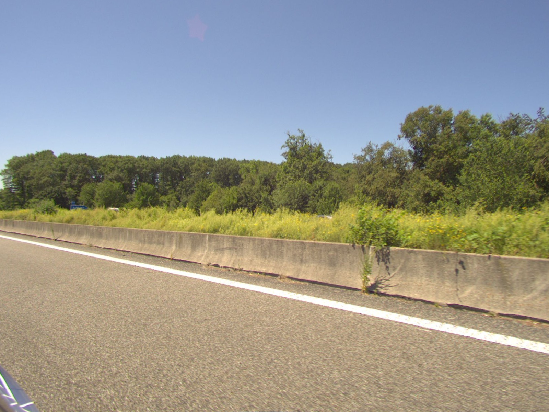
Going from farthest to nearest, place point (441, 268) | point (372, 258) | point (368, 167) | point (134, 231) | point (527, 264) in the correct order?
point (368, 167) > point (134, 231) > point (372, 258) > point (441, 268) > point (527, 264)

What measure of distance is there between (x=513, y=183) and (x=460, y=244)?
3465 centimetres

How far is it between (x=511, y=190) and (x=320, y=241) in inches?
1282

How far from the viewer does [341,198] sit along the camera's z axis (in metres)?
49.6

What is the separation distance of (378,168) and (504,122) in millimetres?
18379

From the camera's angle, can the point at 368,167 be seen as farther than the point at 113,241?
Yes

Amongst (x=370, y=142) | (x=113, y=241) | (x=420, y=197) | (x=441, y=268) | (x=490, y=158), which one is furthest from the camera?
(x=370, y=142)

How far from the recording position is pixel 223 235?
8.67m

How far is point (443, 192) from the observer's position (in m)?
42.1

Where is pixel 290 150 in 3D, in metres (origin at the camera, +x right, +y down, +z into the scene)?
(2.89, -9.58, 61.15)

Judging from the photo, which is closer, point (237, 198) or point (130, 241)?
point (130, 241)

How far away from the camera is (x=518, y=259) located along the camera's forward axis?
468 centimetres

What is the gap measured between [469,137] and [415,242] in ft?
146

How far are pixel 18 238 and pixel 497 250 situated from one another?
21.4m

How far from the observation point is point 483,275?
4.86 metres

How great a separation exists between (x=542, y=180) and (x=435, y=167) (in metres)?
12.2

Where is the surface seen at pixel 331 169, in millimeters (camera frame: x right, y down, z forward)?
(9678, -5942, 57613)

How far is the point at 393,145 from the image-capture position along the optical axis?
52735 millimetres

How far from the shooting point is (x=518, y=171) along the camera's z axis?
3225 centimetres

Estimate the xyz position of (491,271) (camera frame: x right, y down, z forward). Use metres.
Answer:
(3.03, 0.88, 4.81)

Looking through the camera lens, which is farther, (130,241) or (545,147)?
(545,147)

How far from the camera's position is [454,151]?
46436 millimetres

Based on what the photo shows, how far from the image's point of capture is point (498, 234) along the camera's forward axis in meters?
5.30
